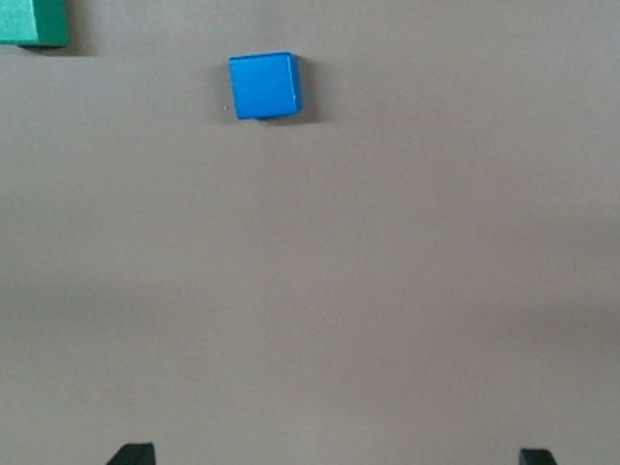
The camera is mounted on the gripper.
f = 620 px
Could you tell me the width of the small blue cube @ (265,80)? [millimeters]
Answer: Approximately 53 millimeters.
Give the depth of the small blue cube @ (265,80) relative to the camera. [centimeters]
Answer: Looks like 49.5 centimeters.
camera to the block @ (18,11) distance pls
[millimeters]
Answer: Depth: 480 millimeters.
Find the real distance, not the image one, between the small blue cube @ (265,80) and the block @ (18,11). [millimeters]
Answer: Roughly 199 millimeters.
